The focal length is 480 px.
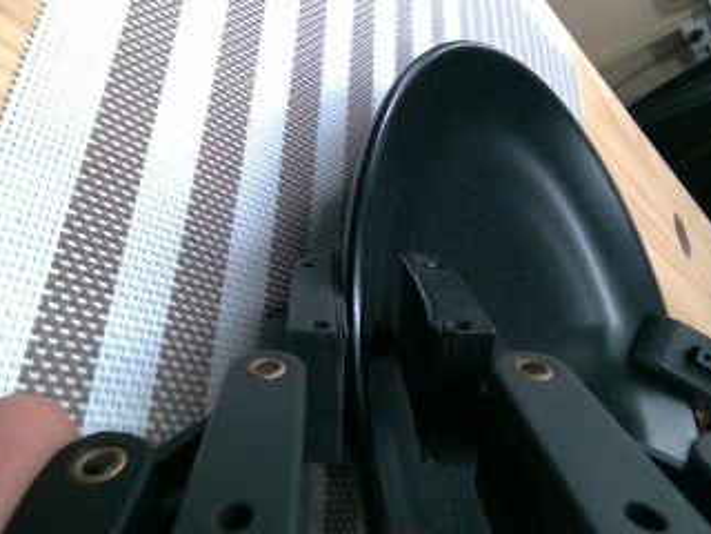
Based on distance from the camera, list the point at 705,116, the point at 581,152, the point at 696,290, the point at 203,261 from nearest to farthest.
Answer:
the point at 203,261
the point at 581,152
the point at 696,290
the point at 705,116

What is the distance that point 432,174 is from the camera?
176 millimetres

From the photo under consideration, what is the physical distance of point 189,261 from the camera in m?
0.102

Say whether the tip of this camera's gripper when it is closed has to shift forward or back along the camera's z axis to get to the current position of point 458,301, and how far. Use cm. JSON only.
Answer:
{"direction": "back", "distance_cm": 2.9}

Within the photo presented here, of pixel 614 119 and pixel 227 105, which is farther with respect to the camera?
pixel 614 119

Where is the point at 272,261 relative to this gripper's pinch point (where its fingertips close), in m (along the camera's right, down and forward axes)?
(-0.023, -0.009, 0.004)

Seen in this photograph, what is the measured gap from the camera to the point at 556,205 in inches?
8.88

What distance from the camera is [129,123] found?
0.099 meters

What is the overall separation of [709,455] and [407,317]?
2.01 inches

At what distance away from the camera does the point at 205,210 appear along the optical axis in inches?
4.22

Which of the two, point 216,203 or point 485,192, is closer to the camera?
point 216,203

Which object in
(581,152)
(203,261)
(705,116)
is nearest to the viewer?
(203,261)

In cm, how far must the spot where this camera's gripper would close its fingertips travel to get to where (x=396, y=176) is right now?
6.1

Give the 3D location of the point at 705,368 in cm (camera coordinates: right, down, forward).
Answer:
(14.7, 4.3, 21.0)

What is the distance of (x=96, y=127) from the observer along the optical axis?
9.4 centimetres

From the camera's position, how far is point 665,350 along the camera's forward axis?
21.5cm

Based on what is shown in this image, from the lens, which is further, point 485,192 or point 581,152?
point 581,152

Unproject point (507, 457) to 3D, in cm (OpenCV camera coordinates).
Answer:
(2.1, 2.7, 6.9)

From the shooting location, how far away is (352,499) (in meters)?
0.113

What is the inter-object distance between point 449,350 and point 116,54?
3.60 inches

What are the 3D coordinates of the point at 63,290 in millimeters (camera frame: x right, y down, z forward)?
(-52, 4, 82)

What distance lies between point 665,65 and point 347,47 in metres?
2.018

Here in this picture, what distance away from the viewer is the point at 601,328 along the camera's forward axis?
223 mm

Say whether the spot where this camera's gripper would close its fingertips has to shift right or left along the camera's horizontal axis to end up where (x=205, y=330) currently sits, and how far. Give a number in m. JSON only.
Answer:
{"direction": "left", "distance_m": 0.035}

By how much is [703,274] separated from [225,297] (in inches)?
22.15

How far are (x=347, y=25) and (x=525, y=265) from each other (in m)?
0.118

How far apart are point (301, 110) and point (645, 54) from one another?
2058mm
